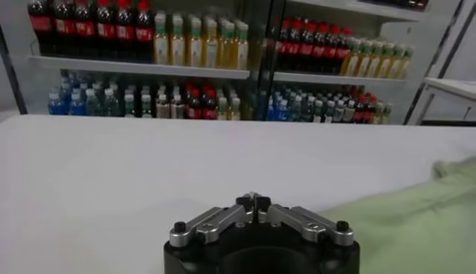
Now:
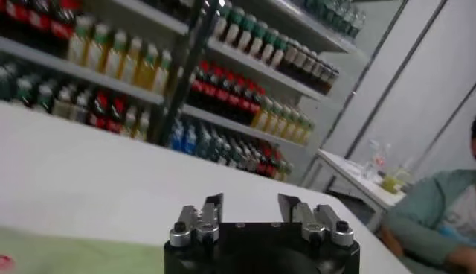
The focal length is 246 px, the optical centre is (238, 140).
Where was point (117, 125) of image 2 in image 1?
[214, 112]
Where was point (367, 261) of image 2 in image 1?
out of view
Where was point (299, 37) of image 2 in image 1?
out of view
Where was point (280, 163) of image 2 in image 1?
[377, 105]
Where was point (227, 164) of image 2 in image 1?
[322, 121]
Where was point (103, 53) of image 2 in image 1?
[184, 44]
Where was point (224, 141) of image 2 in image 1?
[315, 98]
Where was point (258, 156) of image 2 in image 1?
[352, 105]
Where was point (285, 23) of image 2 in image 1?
out of view
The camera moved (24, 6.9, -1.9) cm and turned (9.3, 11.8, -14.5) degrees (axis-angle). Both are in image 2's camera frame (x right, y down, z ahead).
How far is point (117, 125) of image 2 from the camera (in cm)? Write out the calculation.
In image 1: (214, 112)
Lens distortion: small
Corrected for the turn = (214, 112) rotated by (-9.3, -11.8, 14.5) degrees = (165, 140)
Disparity in x = 165 - 117 = 48 px
Pixels from centre = 165 - 238 = -73 px
Depth = (focal length * move right - pixels from centre * move ahead) / disparity = (246 * 24 - (-73) * (-1.9)) / 48 = (5904 - 138.7) / 48 = 5765.3 / 48 = 120.1 cm
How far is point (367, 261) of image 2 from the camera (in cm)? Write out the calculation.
In image 1: out of view, so can't triangulate
Depth ≈ 54.6 cm
